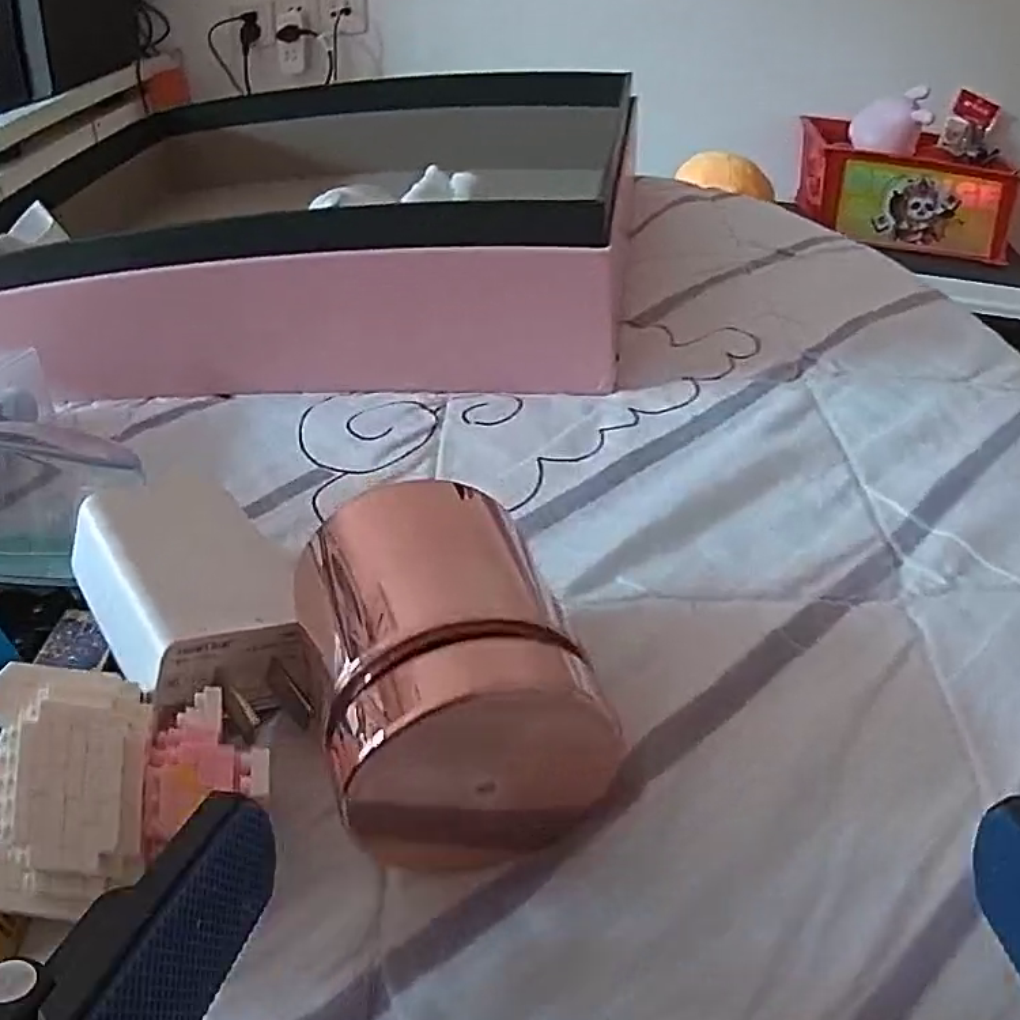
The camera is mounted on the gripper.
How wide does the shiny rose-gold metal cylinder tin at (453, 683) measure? Looks like 3.7 cm.
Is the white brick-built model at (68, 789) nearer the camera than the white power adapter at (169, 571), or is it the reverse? The white brick-built model is the nearer one.
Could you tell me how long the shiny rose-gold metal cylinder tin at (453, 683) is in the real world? Estimated 6.5 cm.
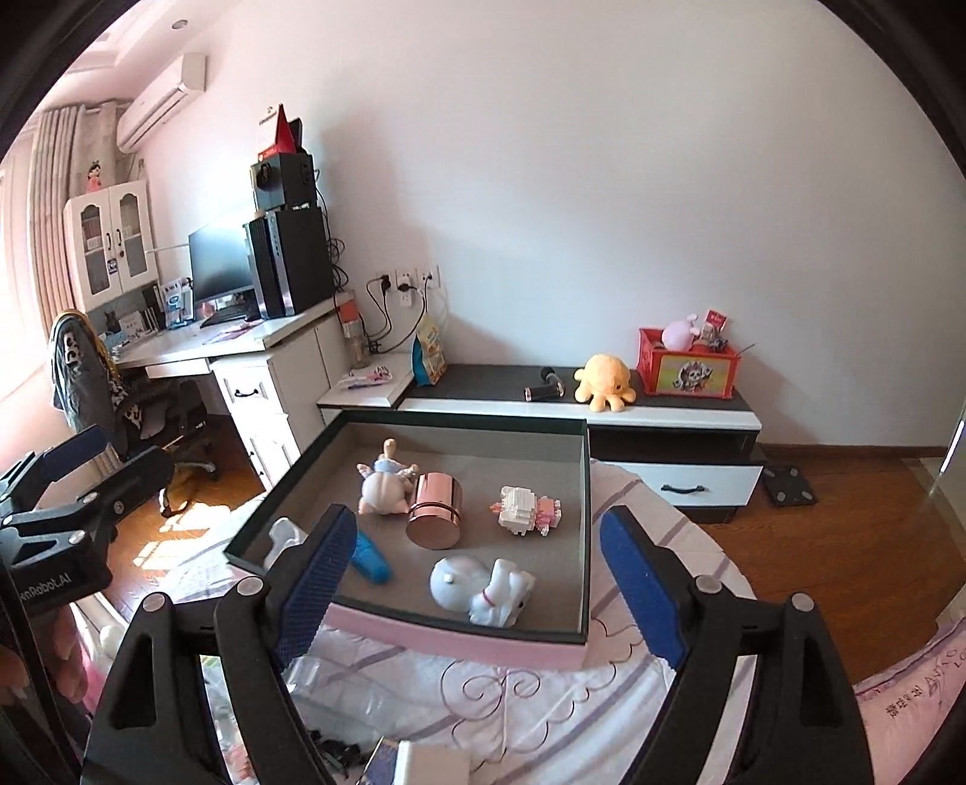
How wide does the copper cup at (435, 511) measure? Looks like 4.2 cm.
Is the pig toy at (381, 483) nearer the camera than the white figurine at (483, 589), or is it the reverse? The white figurine is the nearer one.
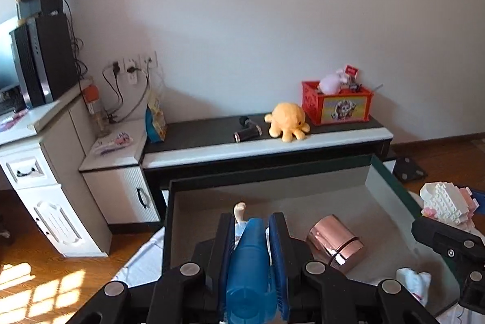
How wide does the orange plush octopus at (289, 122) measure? Looks like 17.2 cm.
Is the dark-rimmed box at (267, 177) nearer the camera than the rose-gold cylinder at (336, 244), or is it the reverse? The rose-gold cylinder is the nearer one.
